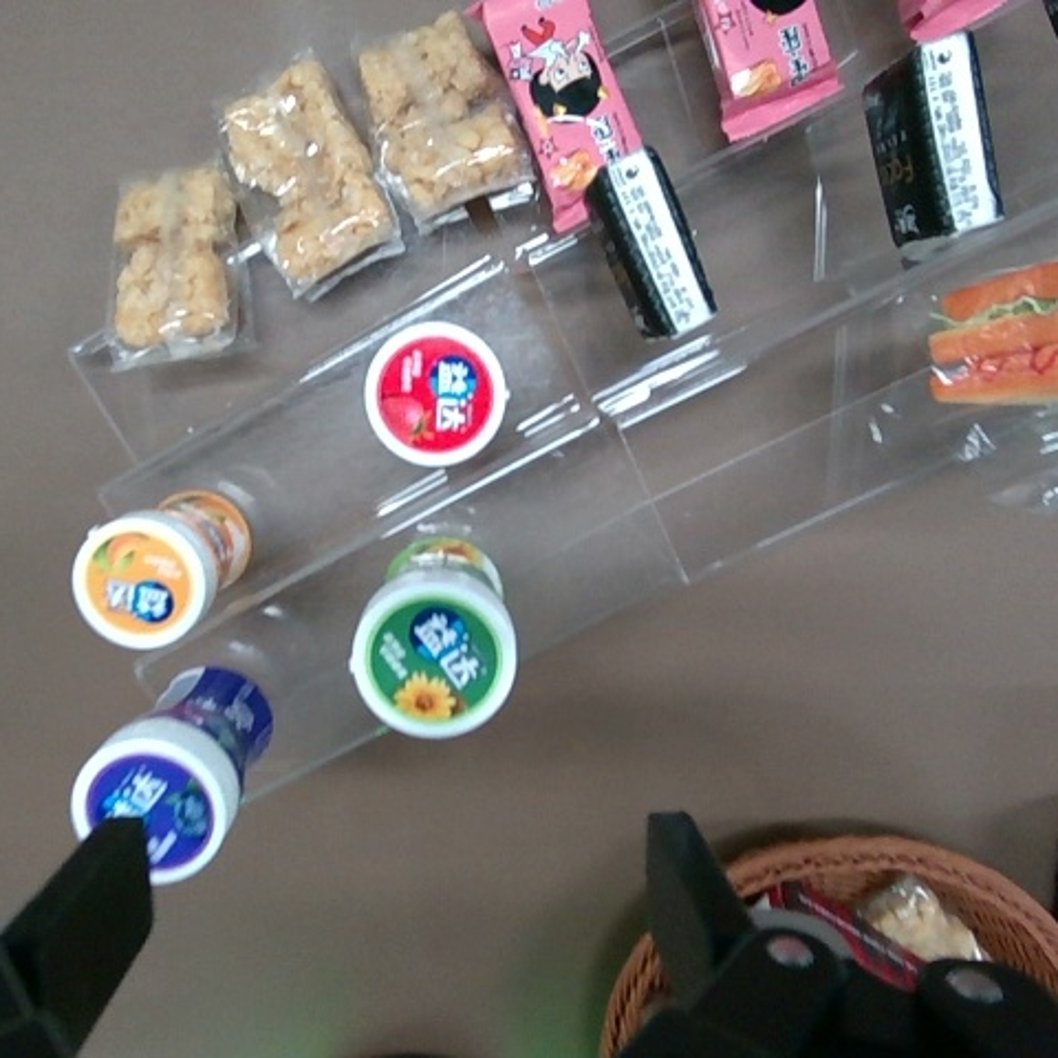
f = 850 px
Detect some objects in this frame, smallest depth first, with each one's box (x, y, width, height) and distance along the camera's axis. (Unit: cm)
- blue labeled container: [71, 668, 202, 216]; 28.8 cm
- black snack package: [864, 31, 139, 225]; 33.1 cm
- black snack package: [586, 145, 130, 192]; 33.7 cm
- pink snack package: [697, 0, 145, 141]; 39.7 cm
- pink snack package: [469, 0, 175, 234]; 40.2 cm
- packaged sandwich: [357, 11, 176, 218]; 42.2 cm
- packaged sandwich: [110, 161, 132, 207]; 43.4 cm
- packaged sandwich: [218, 55, 185, 243]; 43.5 cm
- clear plastic tray: [71, 0, 826, 461]; 45.7 cm
- clear plastic tray: [101, 258, 494, 353]; 49.9 cm
- packaged sandwich: [860, 875, 127, 86]; 50.2 cm

